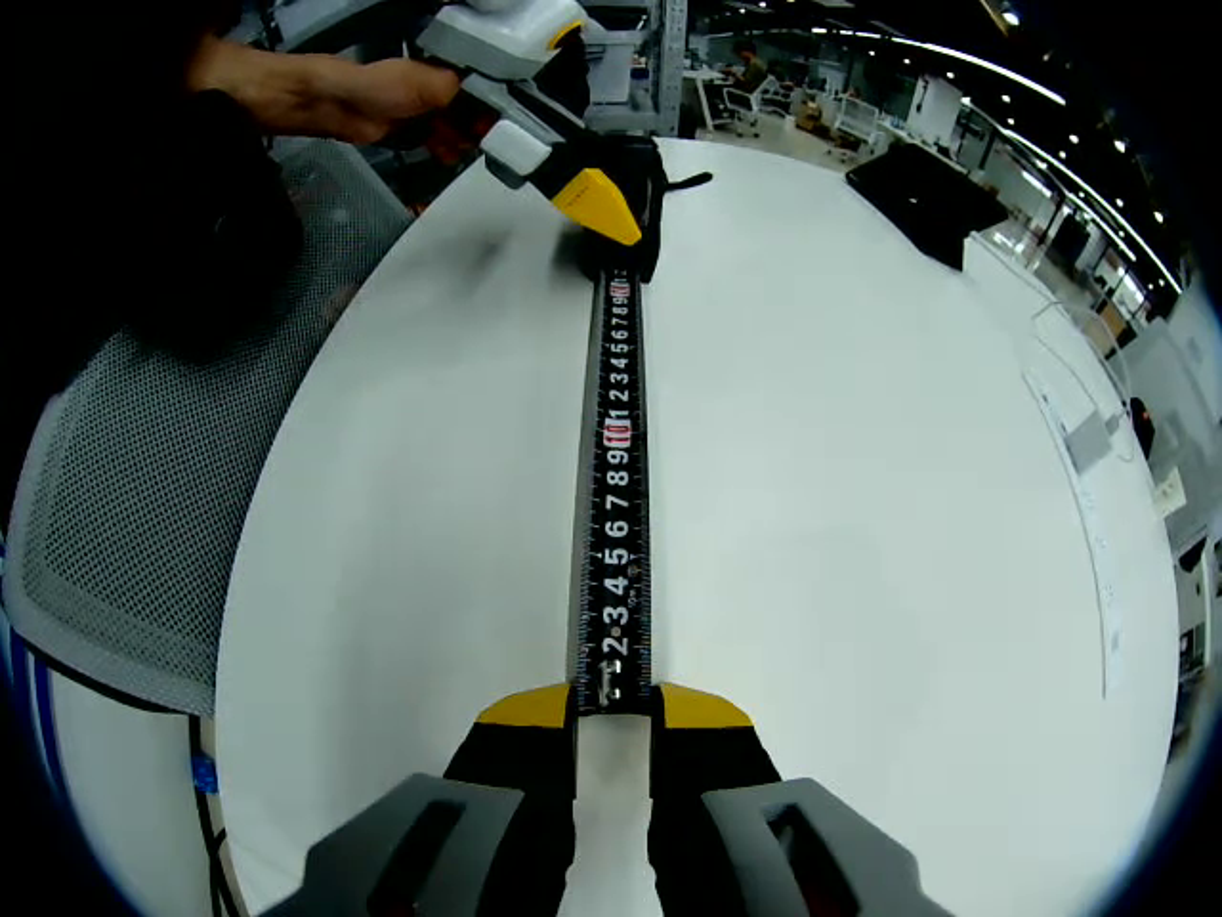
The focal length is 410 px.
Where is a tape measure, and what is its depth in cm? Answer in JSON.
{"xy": [613, 587], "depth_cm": 12.4}
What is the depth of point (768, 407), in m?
0.184
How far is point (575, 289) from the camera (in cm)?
22.3
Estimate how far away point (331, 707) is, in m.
0.116
